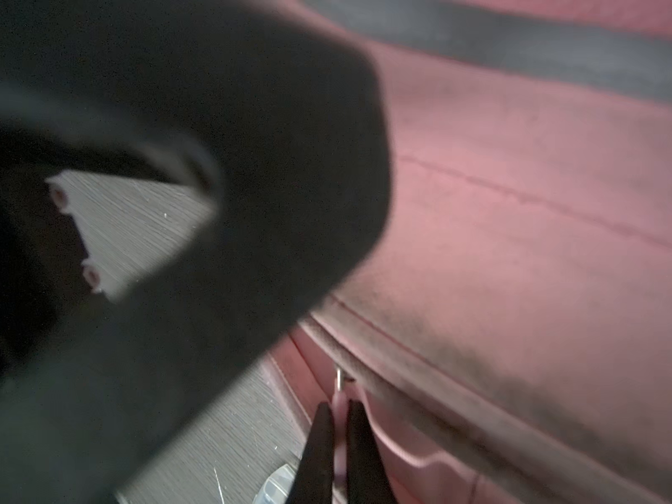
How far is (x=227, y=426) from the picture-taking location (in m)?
0.224

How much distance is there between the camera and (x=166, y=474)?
0.267 metres

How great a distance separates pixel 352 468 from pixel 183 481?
0.908ft

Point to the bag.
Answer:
[567, 219]

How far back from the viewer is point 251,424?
0.694 feet

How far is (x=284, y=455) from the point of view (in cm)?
19.8

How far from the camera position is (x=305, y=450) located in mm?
72

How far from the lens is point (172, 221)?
243 mm

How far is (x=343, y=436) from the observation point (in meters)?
0.079

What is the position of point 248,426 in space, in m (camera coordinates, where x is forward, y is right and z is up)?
(0.213, -0.065, -0.123)

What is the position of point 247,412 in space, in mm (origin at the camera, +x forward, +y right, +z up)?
(213, -66, -113)

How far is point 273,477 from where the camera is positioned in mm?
195
